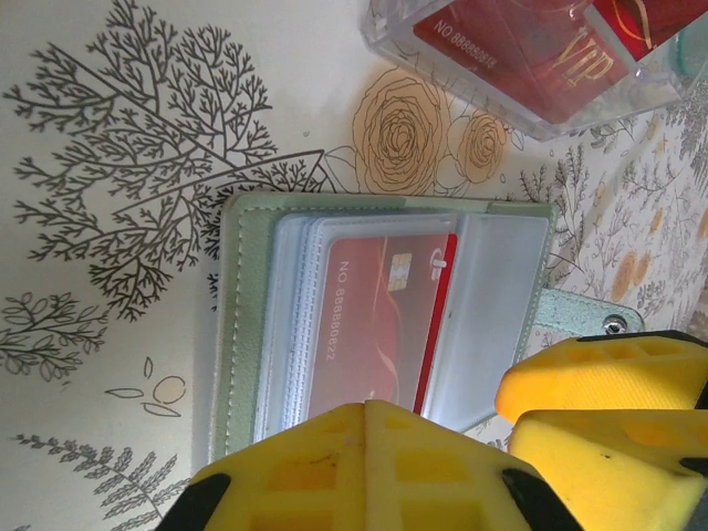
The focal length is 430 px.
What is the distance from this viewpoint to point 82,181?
77mm

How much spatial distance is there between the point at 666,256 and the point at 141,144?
1.417 ft

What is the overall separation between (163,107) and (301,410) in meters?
0.079

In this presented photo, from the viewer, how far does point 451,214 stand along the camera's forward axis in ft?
0.452

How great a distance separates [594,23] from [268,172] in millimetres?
97

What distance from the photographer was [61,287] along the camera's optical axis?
0.260 feet

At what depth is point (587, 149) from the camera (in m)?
0.210

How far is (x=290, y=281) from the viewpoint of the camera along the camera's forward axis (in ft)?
0.330

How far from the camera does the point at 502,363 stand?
0.646ft

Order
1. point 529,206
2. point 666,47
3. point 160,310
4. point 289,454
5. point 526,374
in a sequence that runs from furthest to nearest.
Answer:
point 666,47, point 529,206, point 526,374, point 160,310, point 289,454

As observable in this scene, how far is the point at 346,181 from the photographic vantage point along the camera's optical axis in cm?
11.6

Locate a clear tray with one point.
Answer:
(466, 94)

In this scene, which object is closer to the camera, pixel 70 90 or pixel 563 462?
pixel 70 90

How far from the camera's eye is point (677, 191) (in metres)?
0.340

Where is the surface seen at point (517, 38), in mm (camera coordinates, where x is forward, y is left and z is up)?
(112, -42, 60)

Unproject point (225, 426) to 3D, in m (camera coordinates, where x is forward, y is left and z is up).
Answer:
(0.112, 0.035, -0.042)

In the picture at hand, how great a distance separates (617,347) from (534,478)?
0.101 metres

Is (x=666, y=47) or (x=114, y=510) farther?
(x=666, y=47)
